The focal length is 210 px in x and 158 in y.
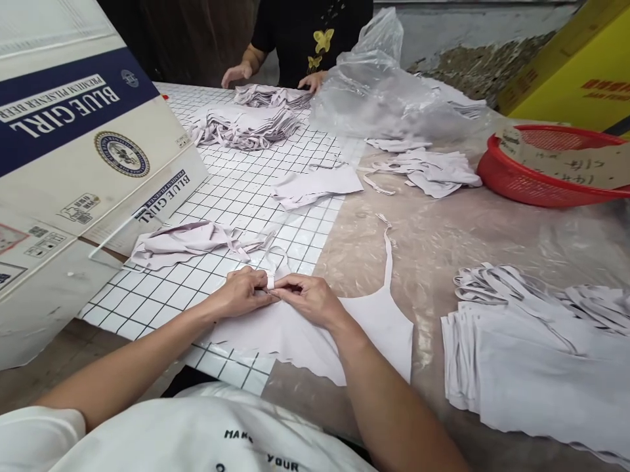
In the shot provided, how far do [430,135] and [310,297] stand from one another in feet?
2.438

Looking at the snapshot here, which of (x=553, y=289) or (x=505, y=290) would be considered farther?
(x=553, y=289)

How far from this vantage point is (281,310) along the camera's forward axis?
0.343 metres

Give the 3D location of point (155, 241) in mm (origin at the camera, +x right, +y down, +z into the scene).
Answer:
(-308, 14, 351)

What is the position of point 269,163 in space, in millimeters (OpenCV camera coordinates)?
(-137, -279, 594)

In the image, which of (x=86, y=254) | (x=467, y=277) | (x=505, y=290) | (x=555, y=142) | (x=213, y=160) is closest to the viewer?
(x=86, y=254)

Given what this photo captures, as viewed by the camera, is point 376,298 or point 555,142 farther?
point 555,142

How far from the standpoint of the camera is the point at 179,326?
0.790 feet

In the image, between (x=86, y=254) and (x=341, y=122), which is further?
(x=341, y=122)

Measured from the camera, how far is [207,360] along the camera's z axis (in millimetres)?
287

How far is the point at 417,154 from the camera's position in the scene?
63.6 centimetres

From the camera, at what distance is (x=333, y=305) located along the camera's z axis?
310mm

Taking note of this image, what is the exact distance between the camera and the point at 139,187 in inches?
13.04

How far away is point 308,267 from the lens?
405 mm

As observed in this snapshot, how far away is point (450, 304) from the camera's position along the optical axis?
40.6 centimetres

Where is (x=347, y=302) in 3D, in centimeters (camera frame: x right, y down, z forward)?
(5.0, 15.3, 37.5)

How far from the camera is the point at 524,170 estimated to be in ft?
1.660

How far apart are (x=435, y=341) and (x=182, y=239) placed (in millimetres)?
502

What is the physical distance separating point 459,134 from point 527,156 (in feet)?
0.611

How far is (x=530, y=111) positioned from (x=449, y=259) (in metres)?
1.382

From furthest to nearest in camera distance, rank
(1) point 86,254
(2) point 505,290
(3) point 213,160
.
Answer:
(3) point 213,160
(2) point 505,290
(1) point 86,254

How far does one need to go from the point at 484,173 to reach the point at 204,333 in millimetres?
769

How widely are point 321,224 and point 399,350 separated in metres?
0.311
